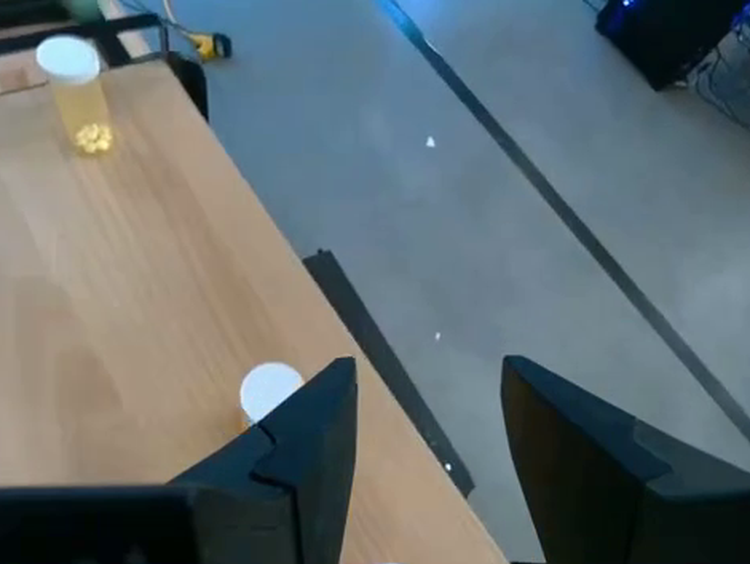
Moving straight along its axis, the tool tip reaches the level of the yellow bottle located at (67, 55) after 18.1 cm.
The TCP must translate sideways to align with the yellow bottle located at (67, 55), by 17.0 cm left.
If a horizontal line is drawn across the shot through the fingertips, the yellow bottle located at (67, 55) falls above it.
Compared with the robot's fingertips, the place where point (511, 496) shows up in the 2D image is lower.
